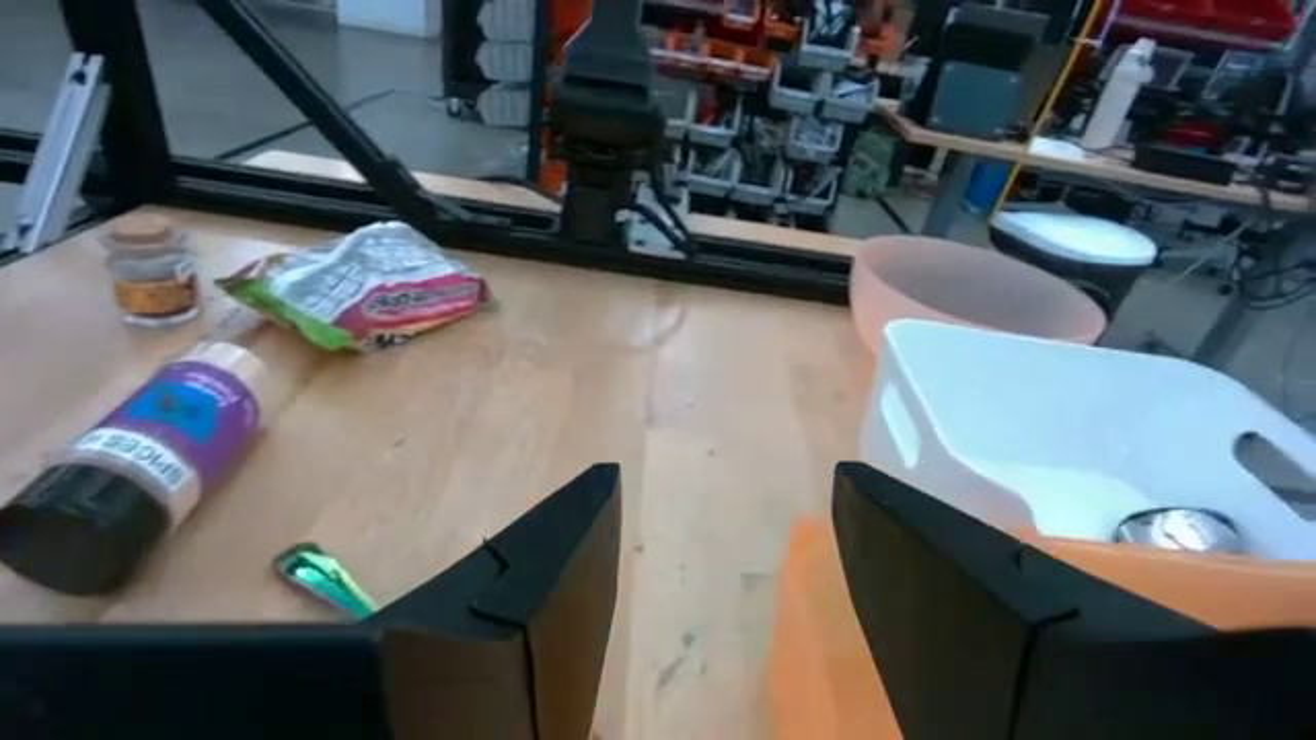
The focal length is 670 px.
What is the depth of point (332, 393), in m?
0.361
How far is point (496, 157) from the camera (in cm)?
316.8
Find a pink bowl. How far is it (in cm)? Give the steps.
Position in the image: (967, 290)
Opposite edges: (849, 296), (1071, 285)
Size in the image = √((1071 − 849)² + (296 − 285)²) = 222 px
Physical size ≈ 16.5 cm
Distance from the camera = focal length × physical size ÷ size in the image = 670 × 16.5 ÷ 222 = 49.8 cm
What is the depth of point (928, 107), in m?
1.970
